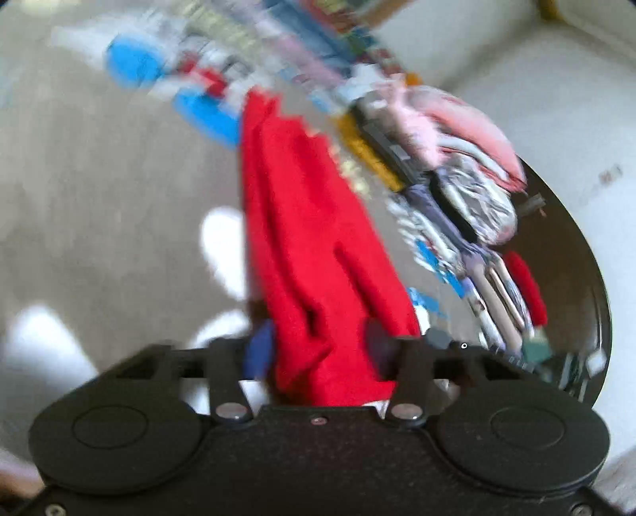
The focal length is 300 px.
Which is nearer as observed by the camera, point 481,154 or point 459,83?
point 481,154

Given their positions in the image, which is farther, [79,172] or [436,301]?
[436,301]

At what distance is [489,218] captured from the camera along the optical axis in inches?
26.86

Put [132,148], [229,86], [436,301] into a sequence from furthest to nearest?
[436,301]
[229,86]
[132,148]

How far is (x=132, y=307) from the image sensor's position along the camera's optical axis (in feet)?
0.388

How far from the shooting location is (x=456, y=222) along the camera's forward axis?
711 mm

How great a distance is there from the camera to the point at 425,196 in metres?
0.698

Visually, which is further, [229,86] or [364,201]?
[364,201]

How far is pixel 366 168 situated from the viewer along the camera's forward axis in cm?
63.0

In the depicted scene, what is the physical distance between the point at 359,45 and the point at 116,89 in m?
1.755

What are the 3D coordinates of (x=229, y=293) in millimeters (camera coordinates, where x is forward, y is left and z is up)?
(167, 53, -22)

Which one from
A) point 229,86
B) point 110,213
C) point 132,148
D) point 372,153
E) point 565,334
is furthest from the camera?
point 565,334

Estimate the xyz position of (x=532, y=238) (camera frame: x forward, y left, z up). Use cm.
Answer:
(108.8, -96.5, 7.8)

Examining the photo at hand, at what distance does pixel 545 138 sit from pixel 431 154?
1.204m

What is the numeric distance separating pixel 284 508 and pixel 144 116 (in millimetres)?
254

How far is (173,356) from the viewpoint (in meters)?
0.080

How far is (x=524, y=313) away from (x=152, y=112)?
774 mm

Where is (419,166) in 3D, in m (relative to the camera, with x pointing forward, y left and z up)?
(0.628, -0.227, 0.204)

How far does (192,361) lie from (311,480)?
0.058 m

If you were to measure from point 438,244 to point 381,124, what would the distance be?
1.131ft

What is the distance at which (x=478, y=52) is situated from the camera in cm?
154.7

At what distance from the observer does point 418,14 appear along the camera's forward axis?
4.377ft

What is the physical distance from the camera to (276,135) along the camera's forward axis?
294 mm
